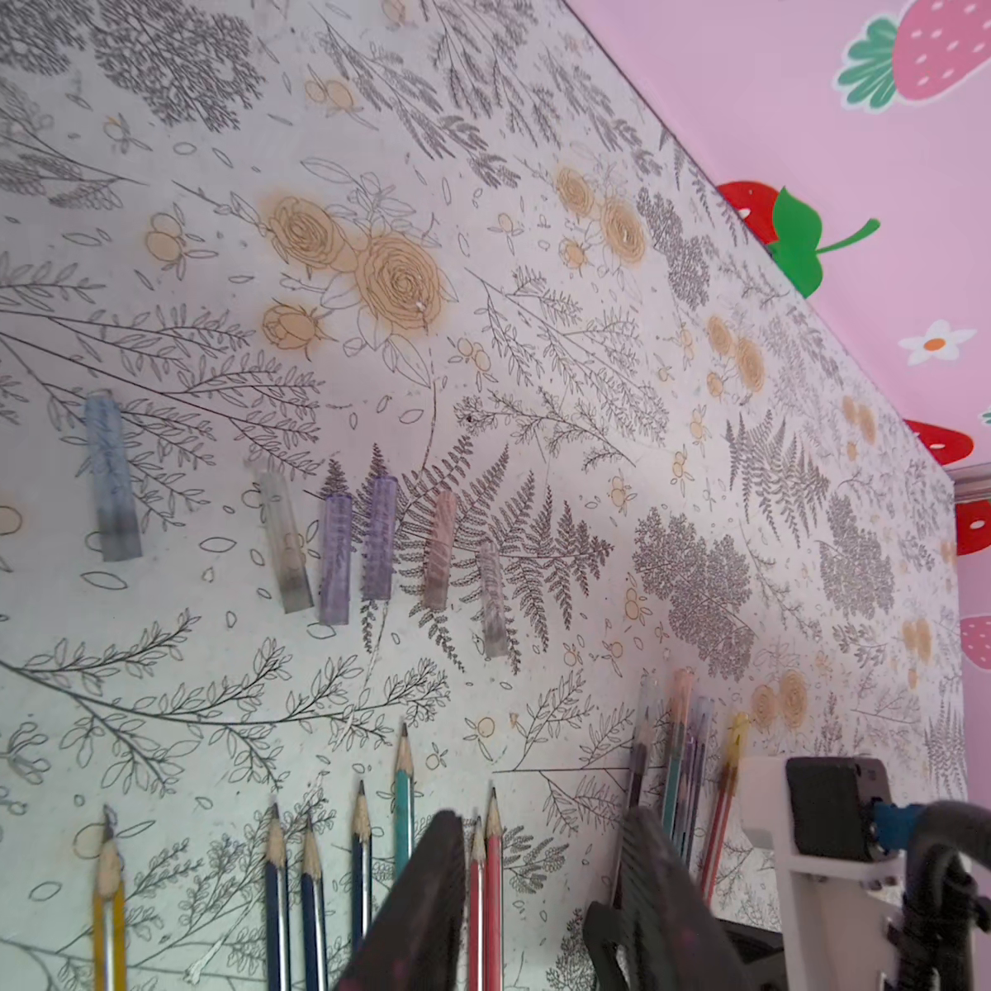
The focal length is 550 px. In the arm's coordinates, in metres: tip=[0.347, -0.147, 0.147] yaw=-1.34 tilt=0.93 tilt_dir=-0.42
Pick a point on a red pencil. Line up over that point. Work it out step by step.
Red pencil: pixel (495, 827)
Where the gripper would land: (310, 737)
Error right in the picture ≈ 0.077 m
Error up in the picture ≈ -0.040 m
Picture right, in the arm's axes = (cos(yaw), sin(yaw)) = (cos(-1.34), sin(-1.34)) = (0.229, -0.973)
Picture up, in the arm's axes = (-sin(yaw), cos(yaw)) = (0.973, 0.229)
Move = error right × picture right + error up × picture up = 0.077 × (0.229, -0.973) + (-0.040) × (0.973, 0.229) = (-0.021, -0.084) m
Target = tip + move = (0.347, -0.147) + (-0.021, -0.084) = (0.326, -0.231) m
Length of the move = √((-0.021)² + (-0.084)²) = 0.087 m
Lined up already (within 0.02 m)? 0.087 ≥ 0.02, so no
